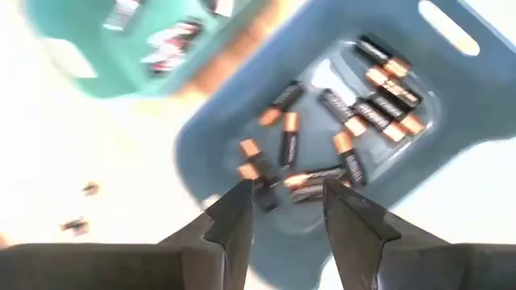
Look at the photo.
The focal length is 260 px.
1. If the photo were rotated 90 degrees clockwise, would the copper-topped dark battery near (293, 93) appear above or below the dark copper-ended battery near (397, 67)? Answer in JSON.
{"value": "above"}
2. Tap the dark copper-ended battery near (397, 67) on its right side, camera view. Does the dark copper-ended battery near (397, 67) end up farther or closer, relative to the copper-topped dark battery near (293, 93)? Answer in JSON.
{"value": "closer"}
